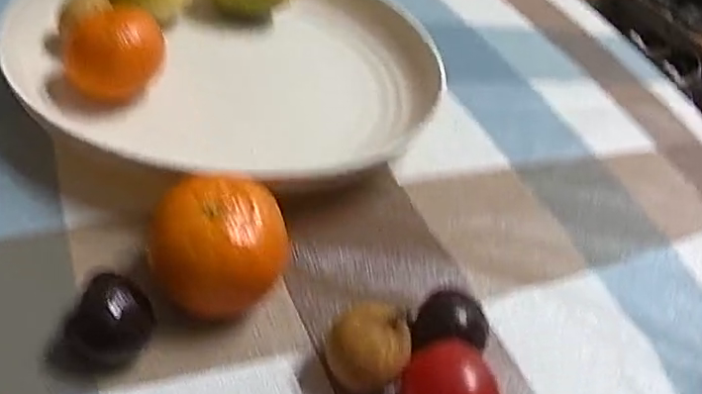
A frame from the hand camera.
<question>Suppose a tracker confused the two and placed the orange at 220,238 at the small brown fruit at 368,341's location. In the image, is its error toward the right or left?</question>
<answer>Right.</answer>
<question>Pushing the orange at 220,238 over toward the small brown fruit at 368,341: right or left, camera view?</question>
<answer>Right.</answer>
